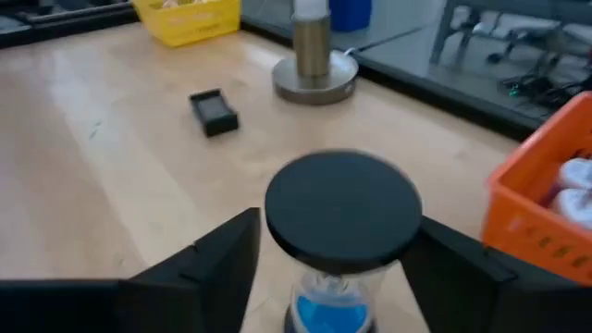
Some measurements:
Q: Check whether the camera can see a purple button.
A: no
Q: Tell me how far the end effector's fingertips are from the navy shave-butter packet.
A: The camera can't see the navy shave-butter packet from here.
Q: At which pixel can you see the black cap, and how far away, in centimetres?
A: 341,208, 8.2 centimetres
